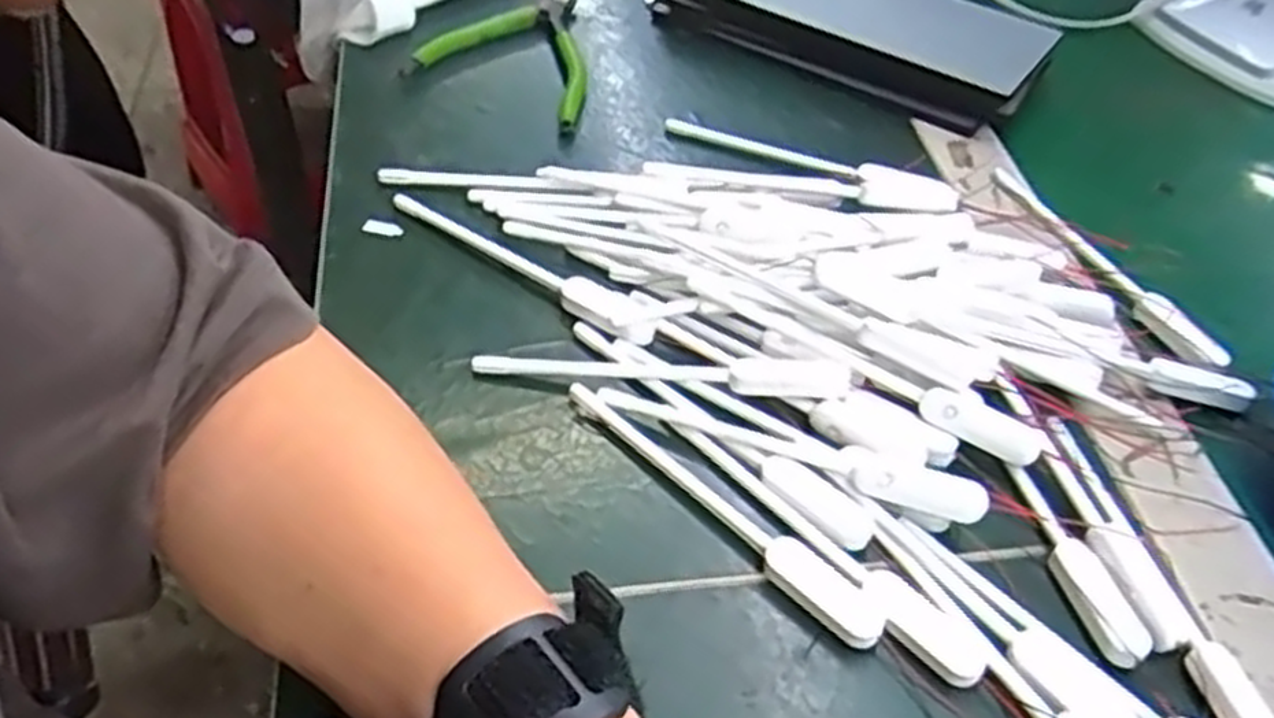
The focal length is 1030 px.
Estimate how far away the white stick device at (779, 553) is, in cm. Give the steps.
Opposite edges: (569, 389), (879, 637)
Physical span ≈ 14.0 cm
Apparent span = √((879 − 569)² + (637 − 389)²) = 397 px
Depth = focal length × physical span / apparent span = 1030 × 14.0 / 397 = 36.3 cm
